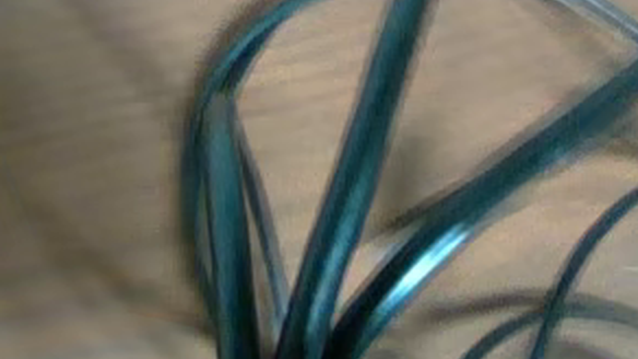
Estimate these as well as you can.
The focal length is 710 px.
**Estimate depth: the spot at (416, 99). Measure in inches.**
9 in

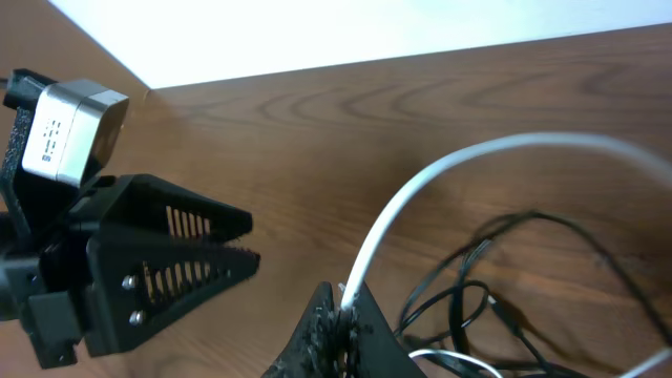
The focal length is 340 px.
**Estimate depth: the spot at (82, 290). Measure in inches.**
6 in

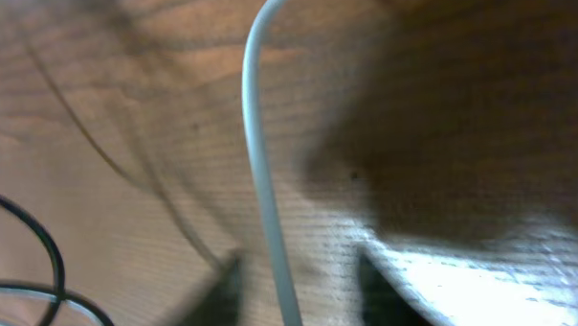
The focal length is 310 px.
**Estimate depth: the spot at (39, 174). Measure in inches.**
10 in

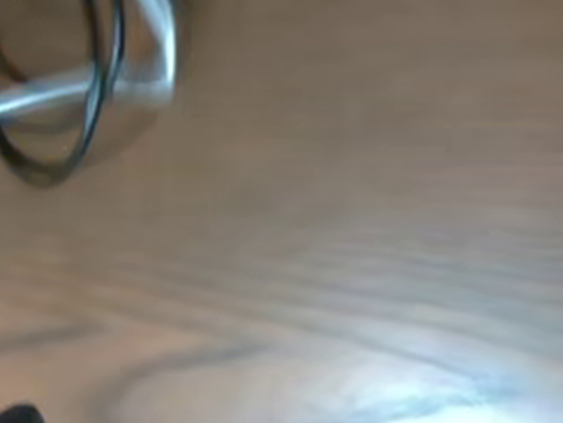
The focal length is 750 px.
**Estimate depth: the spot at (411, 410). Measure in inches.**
12 in

